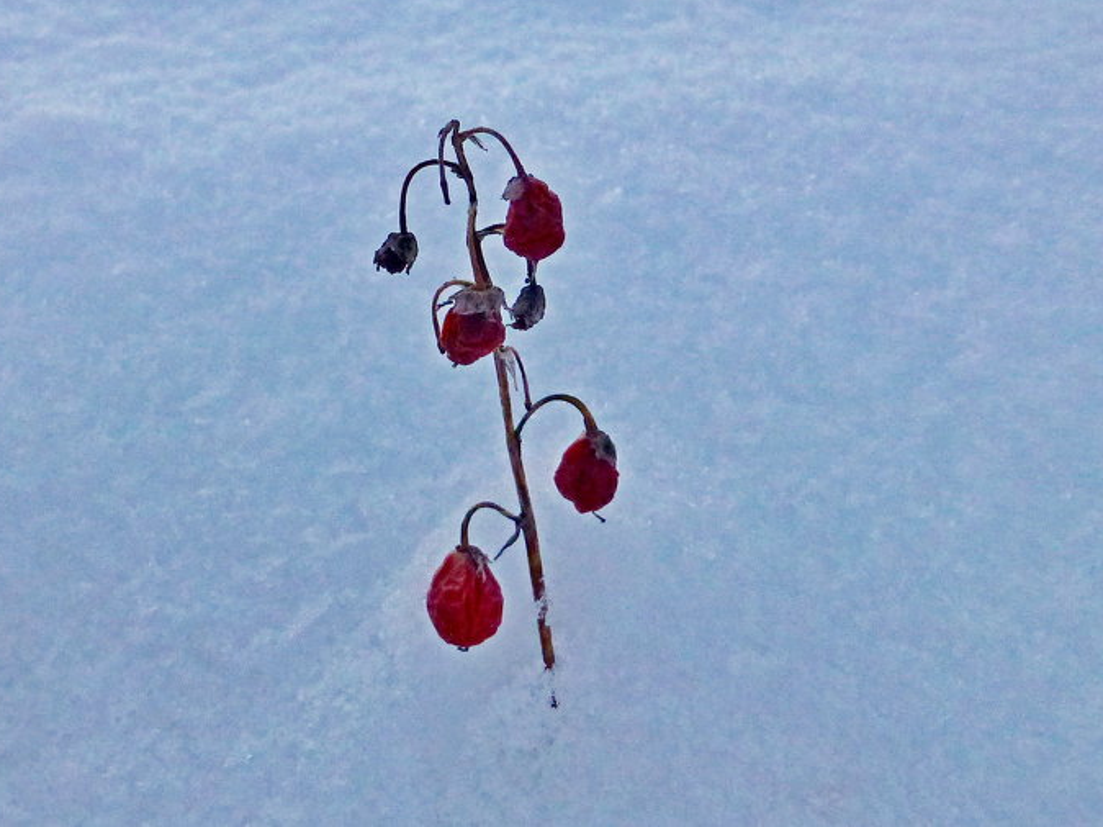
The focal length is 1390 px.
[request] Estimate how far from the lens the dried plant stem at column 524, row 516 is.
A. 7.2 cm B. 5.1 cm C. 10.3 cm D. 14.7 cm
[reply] D
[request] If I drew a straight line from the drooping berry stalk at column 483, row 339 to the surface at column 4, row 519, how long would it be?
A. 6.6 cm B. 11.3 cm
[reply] A
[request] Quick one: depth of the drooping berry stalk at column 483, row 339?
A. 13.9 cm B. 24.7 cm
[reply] A
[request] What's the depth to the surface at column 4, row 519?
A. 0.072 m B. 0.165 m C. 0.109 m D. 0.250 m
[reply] B
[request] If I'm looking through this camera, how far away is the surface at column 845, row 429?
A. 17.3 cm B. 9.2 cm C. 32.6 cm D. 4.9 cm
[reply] A
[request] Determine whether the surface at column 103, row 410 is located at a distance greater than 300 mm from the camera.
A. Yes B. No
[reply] B
